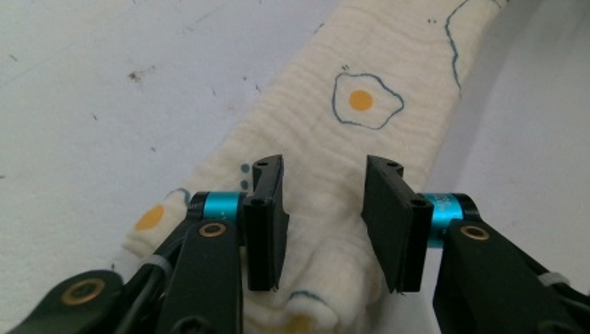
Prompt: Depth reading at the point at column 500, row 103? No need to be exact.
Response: 16 cm

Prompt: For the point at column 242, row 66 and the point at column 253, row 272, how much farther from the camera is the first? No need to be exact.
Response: 8 cm

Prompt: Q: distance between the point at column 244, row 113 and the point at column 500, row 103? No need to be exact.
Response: 13 cm

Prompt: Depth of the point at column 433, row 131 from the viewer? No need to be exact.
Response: 12 cm

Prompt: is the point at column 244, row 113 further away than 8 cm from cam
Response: Yes

